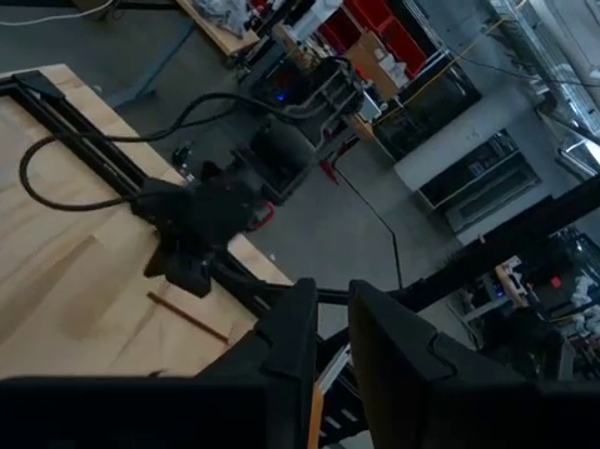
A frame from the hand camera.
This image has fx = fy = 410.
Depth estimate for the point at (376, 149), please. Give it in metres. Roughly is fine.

6.6 metres

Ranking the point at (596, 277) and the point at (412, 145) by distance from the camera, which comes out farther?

The point at (412, 145)

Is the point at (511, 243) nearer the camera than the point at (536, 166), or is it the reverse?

The point at (511, 243)

